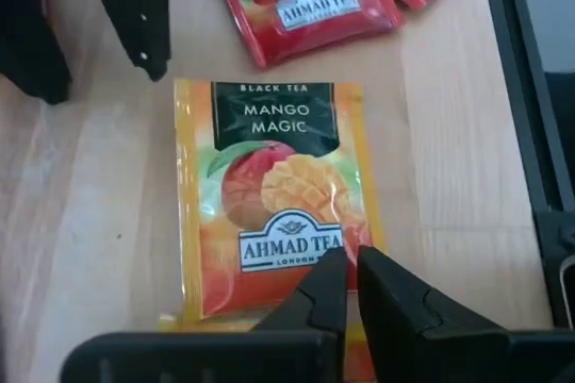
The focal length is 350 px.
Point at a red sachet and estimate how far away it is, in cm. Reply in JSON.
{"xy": [288, 27], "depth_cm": 12.1}
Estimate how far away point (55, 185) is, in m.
0.103
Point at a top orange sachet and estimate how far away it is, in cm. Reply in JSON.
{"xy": [276, 187], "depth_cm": 10.0}
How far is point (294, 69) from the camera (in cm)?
12.2
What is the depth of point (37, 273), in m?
0.096
